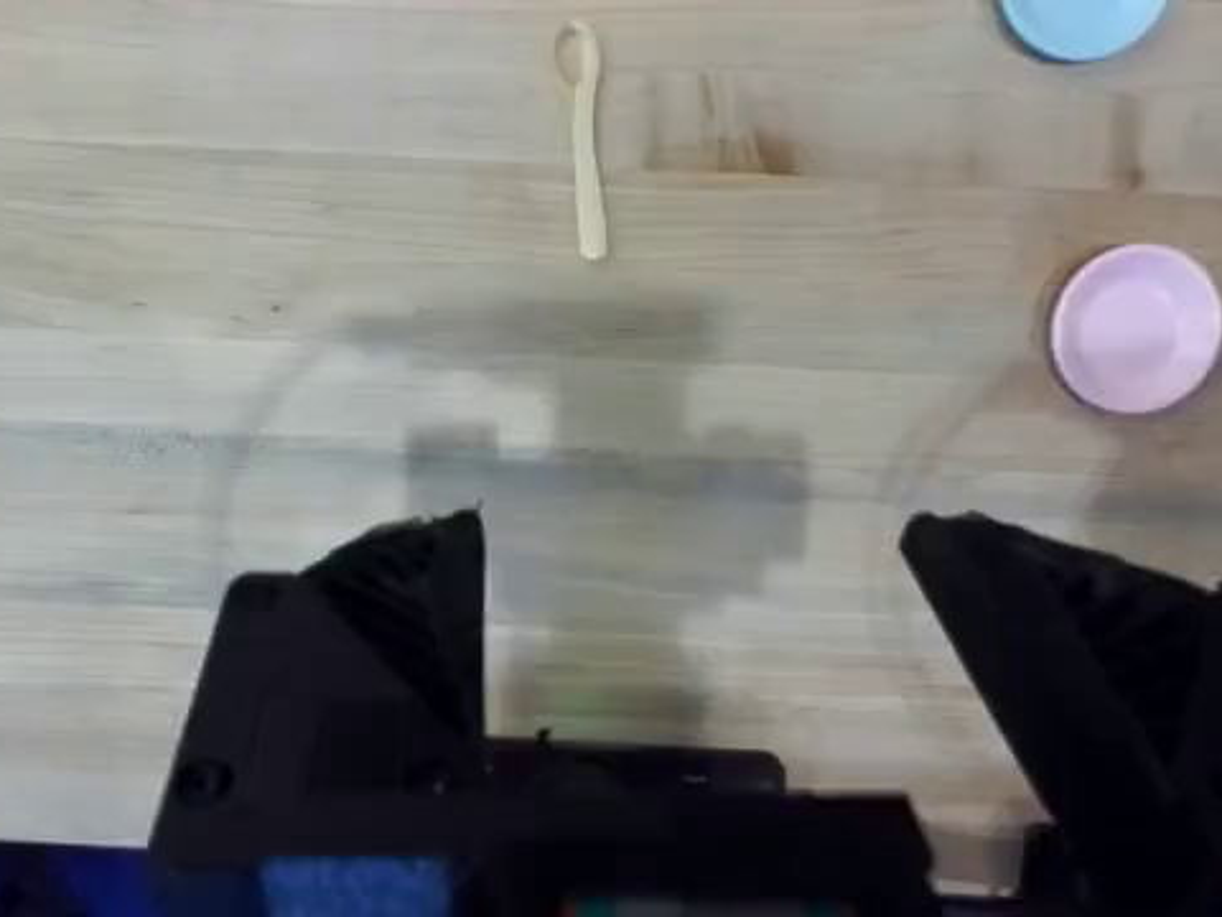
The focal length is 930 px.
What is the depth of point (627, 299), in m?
0.46
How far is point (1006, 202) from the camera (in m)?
0.45
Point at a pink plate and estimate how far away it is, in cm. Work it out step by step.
Pixel: (1136, 332)
Endpoints: (1136, 245), (1136, 413)
Span in the image = 413 - 245 = 168 px
True span ≈ 7.9 cm
Depth = focal length · true span / span in the image = 930 · 7.9 / 168 = 43.7 cm
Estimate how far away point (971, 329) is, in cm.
45.3
